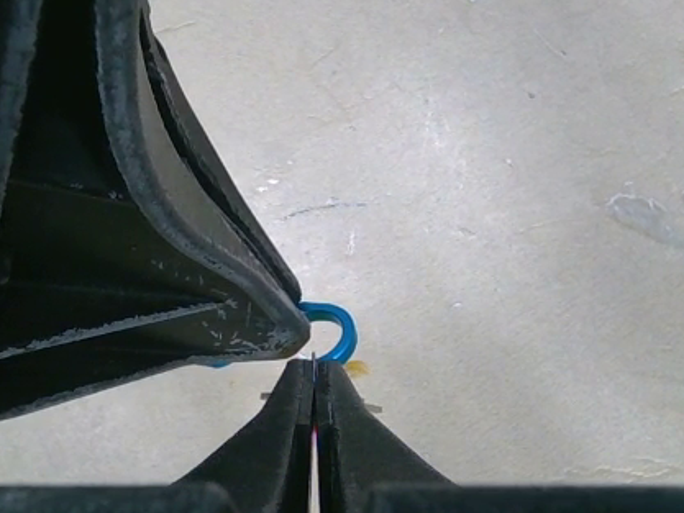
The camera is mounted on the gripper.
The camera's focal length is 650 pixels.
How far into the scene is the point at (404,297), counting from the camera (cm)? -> 24.3 cm
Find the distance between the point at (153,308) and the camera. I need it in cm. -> 12.0 cm
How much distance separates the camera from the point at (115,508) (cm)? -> 3.2 cm
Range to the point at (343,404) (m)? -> 0.111 m
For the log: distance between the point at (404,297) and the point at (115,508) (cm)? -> 21.4 cm
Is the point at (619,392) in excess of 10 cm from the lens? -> yes
